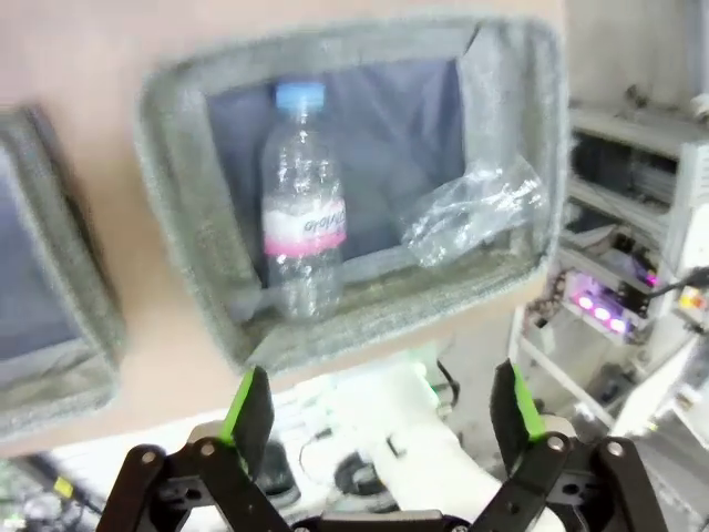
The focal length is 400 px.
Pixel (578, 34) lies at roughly 131.6 cm from the camera.
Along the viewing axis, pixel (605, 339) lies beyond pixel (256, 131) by 235.9 cm.
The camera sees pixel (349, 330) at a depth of 30.1 cm.
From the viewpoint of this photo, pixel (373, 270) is 35.5 cm away.
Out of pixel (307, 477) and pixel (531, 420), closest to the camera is pixel (531, 420).
